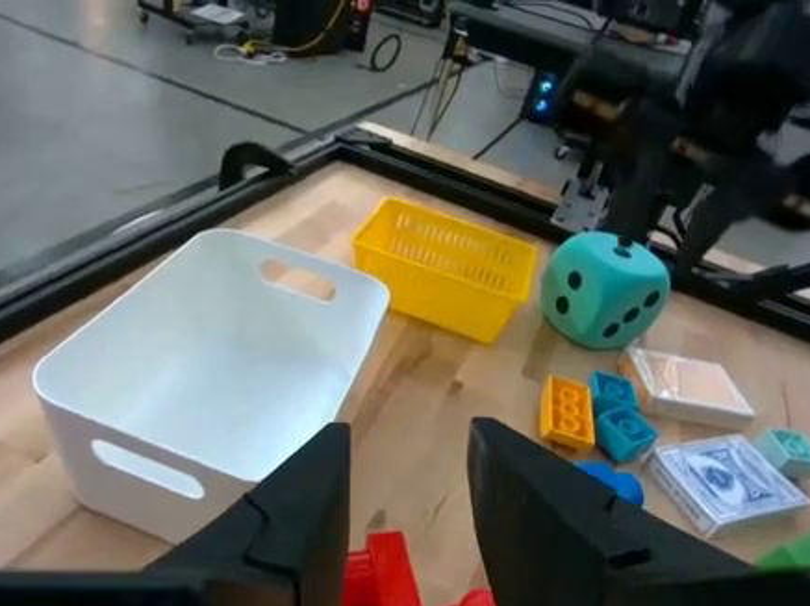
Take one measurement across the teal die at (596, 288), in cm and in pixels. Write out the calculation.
True size ~ 10.4 cm
Edges: (549, 267), (657, 315)
Apparent size = sqrt((657 - 549)**2 + (315 - 267)**2) = 118 px
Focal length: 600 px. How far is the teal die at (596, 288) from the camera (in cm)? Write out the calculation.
Depth = focal length * true size / apparent size = 600 * 10.4 / 118 = 52.9 cm
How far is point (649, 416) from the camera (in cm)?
48.7
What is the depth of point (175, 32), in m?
4.66
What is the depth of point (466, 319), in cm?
50.6
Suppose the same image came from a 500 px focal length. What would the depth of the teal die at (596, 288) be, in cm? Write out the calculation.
Depth = focal length * true size / apparent size = 500 * 10.4 / 118 = 44.1 cm
